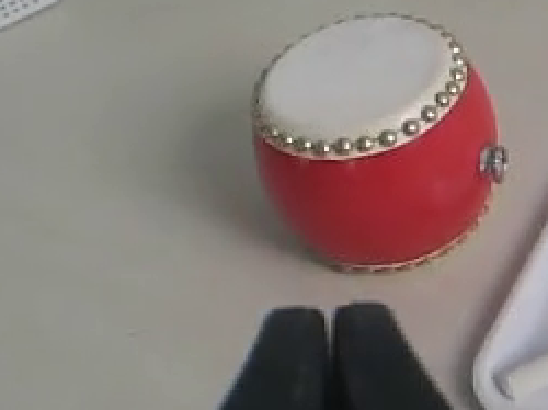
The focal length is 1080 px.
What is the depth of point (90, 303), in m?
0.69
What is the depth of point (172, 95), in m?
0.85
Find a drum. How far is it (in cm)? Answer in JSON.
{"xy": [380, 152], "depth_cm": 56.7}
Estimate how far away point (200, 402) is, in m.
0.60
